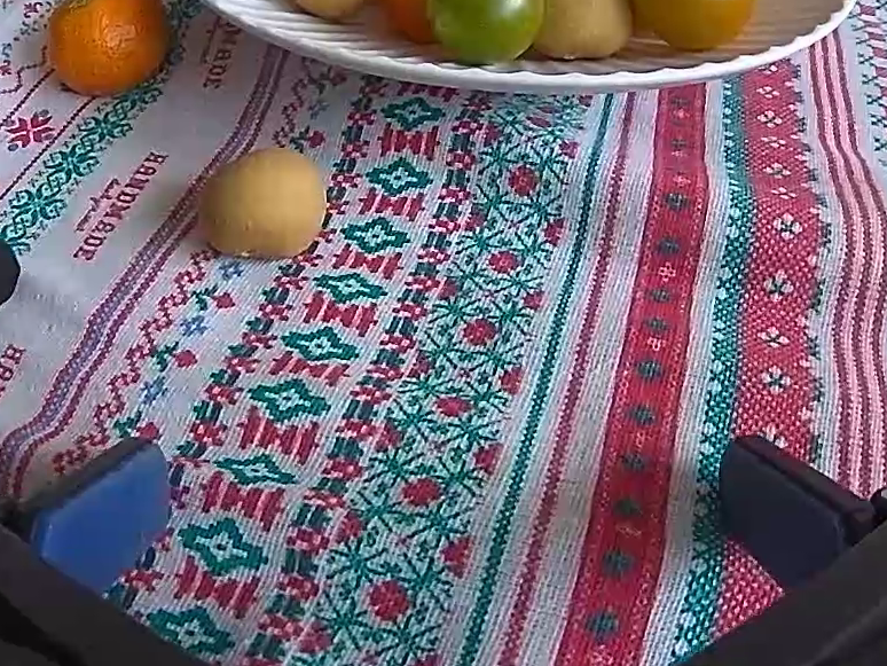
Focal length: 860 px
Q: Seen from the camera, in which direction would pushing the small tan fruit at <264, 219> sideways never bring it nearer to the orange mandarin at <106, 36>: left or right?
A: right
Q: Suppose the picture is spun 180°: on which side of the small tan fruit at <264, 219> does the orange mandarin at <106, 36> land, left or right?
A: right
